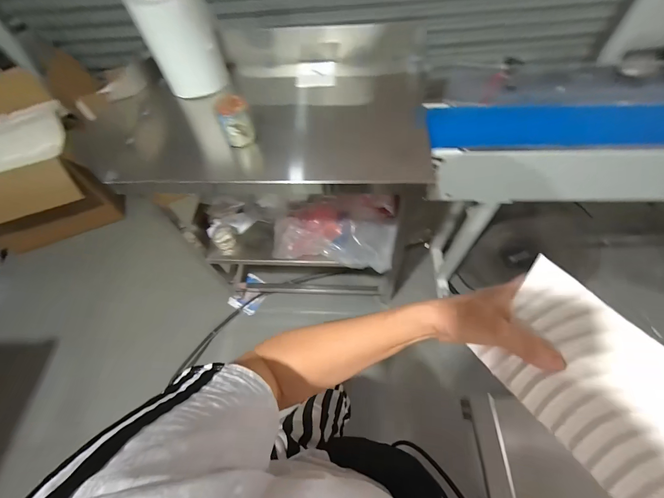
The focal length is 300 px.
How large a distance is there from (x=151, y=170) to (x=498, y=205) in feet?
3.658

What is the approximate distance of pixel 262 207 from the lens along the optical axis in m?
1.220

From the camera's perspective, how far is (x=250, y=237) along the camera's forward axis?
1206 millimetres

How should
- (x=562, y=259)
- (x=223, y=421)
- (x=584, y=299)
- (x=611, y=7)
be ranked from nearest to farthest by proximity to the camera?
(x=223, y=421), (x=584, y=299), (x=562, y=259), (x=611, y=7)

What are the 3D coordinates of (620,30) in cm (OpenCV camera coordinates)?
(176.6, -133.9, 181.8)

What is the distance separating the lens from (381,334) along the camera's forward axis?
0.322 metres

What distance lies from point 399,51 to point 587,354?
3.106 ft

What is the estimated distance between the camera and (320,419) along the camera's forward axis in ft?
1.956

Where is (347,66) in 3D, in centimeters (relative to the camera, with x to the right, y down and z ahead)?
(4.8, -57.9, 94.3)

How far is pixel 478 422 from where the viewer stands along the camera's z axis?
41.8 centimetres

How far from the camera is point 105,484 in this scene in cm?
11.9

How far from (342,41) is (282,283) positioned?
3.630 feet

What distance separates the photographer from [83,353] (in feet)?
4.776

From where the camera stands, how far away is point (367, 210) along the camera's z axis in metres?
1.157

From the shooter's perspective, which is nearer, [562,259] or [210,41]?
[210,41]

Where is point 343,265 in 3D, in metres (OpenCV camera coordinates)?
(0.041, 0.061, 1.101)

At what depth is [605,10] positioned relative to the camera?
5.778 ft

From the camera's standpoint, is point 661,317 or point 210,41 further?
point 661,317

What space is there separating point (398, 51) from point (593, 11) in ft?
6.057

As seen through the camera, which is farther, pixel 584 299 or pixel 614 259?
pixel 614 259

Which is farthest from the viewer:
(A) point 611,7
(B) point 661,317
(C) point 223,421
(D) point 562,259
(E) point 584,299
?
(A) point 611,7

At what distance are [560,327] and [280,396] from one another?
0.282m

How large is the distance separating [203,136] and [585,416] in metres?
1.142
